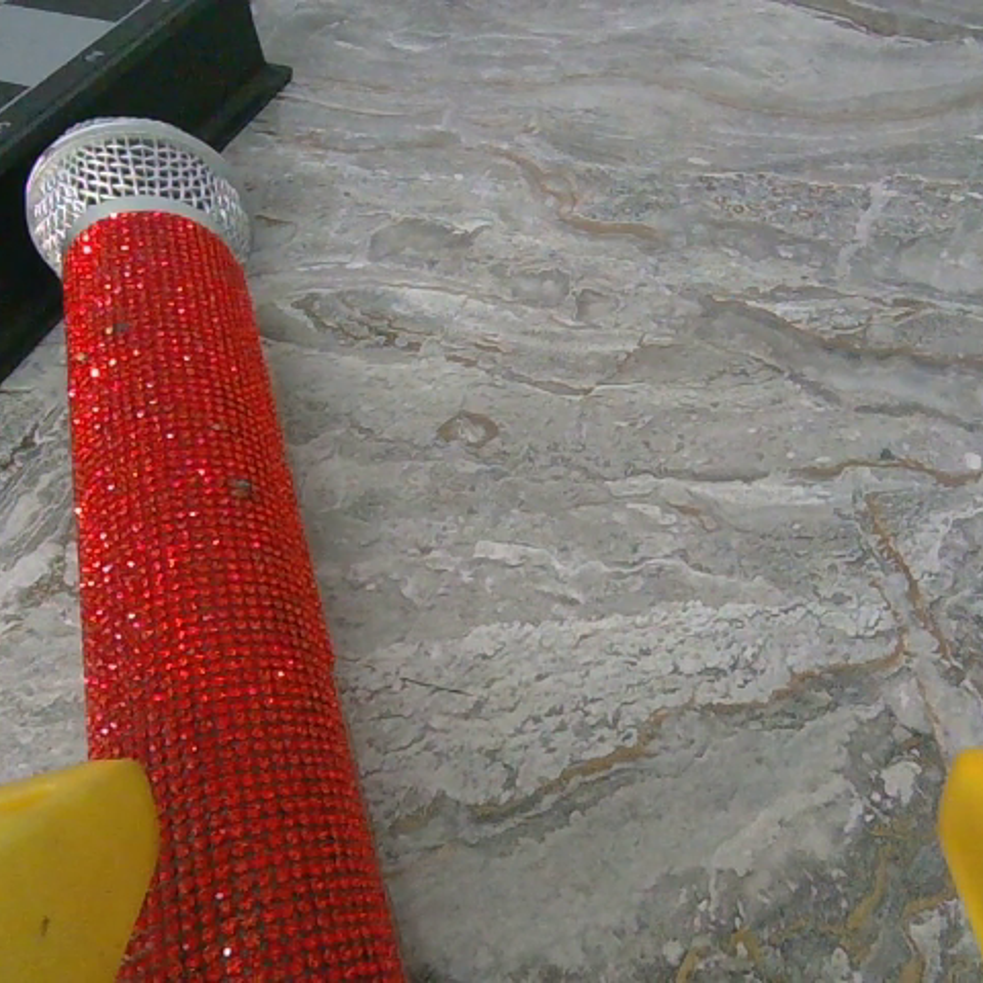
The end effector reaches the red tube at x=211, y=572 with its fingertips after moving 0.06 meters to the left, 0.00 meters up and 0.05 meters forward.
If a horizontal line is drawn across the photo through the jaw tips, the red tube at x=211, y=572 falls above it.
